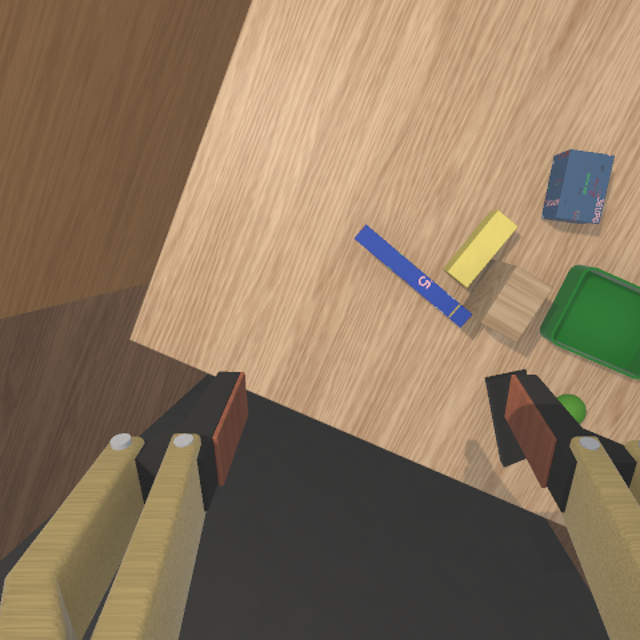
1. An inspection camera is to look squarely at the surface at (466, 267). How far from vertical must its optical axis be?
About 0 degrees.
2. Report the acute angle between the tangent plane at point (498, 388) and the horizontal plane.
About 18 degrees.
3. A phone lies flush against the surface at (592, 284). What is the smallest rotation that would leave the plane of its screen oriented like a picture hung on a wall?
About 90 degrees.
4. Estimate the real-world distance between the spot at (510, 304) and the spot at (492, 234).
About 9.6 centimetres.
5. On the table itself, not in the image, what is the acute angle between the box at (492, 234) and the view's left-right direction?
About 53 degrees.
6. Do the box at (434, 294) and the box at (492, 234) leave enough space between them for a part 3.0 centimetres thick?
No.
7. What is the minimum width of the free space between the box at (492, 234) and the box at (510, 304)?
About 0.9 centimetres.
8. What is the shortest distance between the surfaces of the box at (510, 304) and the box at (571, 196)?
About 7.0 centimetres.
